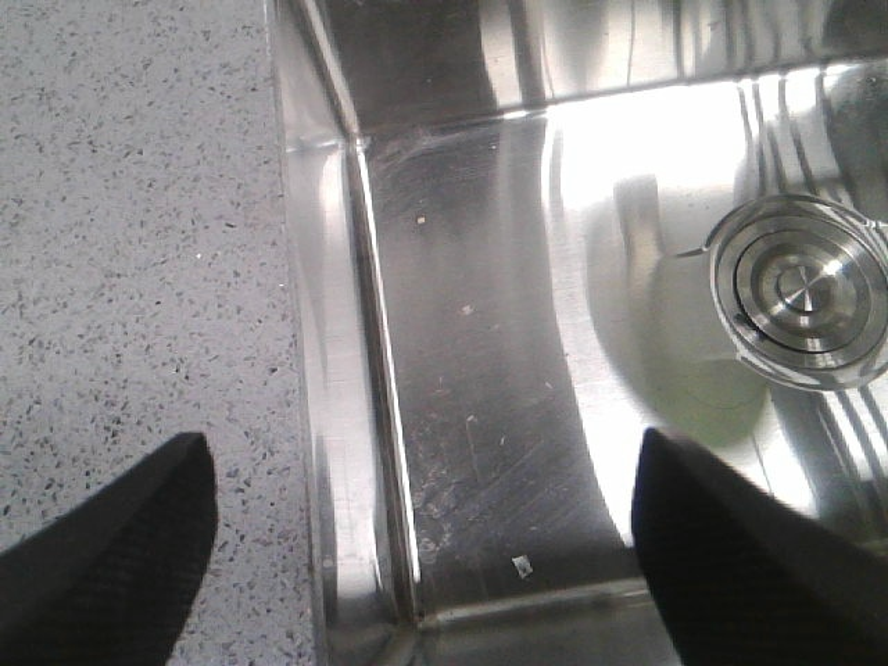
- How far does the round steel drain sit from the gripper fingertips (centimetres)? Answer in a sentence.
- The straight-line distance between the gripper tips and the round steel drain is 41.5 centimetres.
